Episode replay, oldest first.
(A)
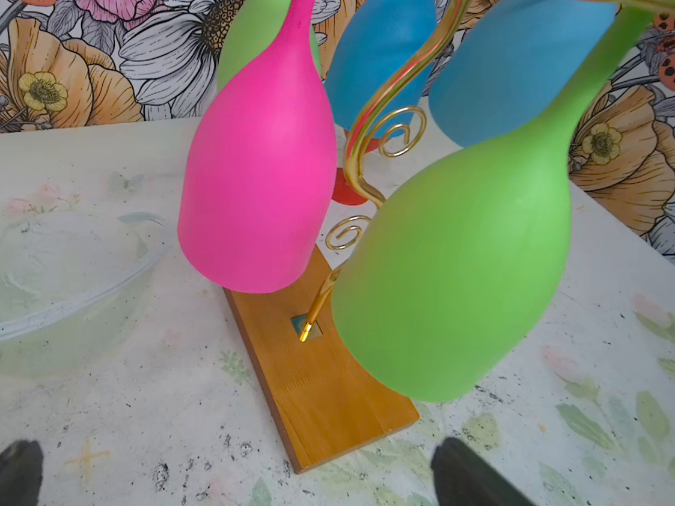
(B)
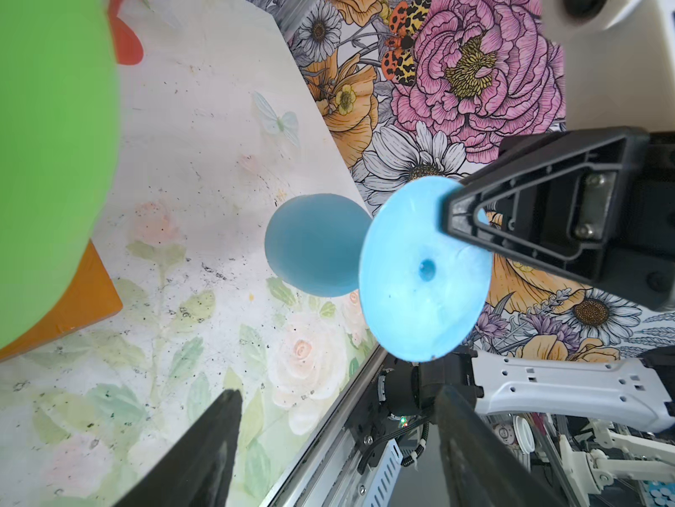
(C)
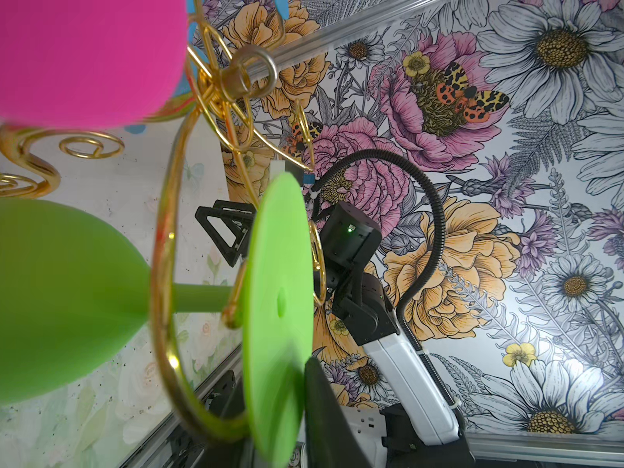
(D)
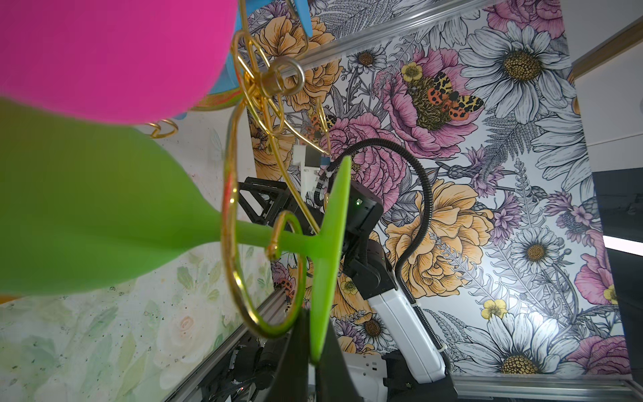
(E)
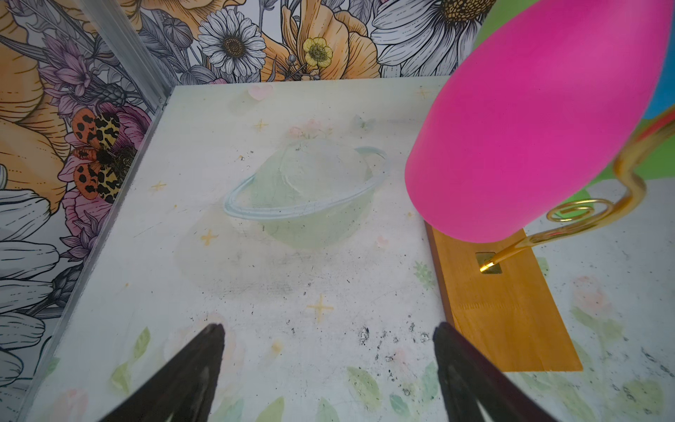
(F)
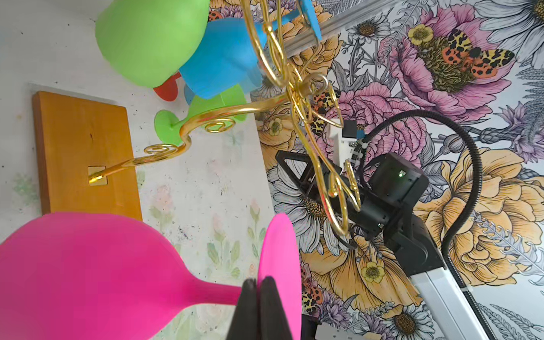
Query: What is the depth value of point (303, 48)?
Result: It's roughly 898 millimetres from the lens.
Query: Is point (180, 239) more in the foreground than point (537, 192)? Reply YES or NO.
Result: YES
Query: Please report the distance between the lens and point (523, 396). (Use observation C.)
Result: Roughly 706 millimetres from the viewpoint.
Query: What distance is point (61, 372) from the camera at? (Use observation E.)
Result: Depth: 269 millimetres.
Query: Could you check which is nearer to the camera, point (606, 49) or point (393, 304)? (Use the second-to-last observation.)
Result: Point (606, 49).
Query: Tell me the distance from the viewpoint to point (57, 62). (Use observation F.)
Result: Roughly 346 millimetres from the viewpoint.
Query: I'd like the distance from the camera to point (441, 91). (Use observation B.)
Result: Point (441, 91) sits about 593 millimetres away.
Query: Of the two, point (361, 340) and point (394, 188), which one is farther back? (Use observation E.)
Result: Point (394, 188), by depth.
